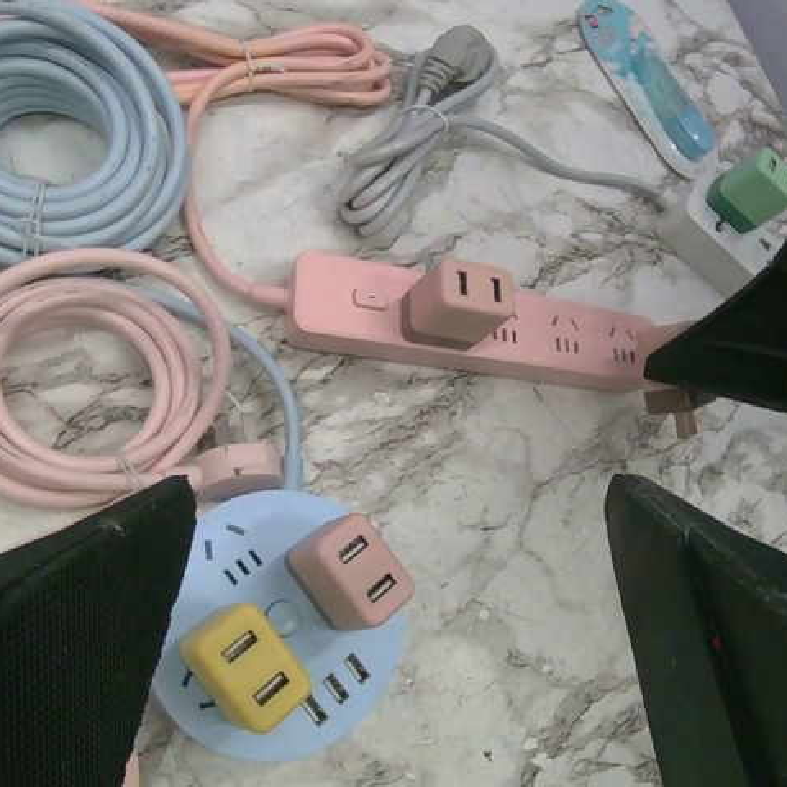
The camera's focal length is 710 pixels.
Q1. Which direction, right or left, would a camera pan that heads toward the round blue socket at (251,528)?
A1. Left.

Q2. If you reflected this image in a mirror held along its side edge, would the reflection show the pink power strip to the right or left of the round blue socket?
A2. Left.

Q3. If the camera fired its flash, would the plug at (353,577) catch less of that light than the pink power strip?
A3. No.

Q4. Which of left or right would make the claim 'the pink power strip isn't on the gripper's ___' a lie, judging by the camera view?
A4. Right.

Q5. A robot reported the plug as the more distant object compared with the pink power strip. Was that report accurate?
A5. No.

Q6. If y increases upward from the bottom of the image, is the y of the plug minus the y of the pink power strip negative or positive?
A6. Negative.

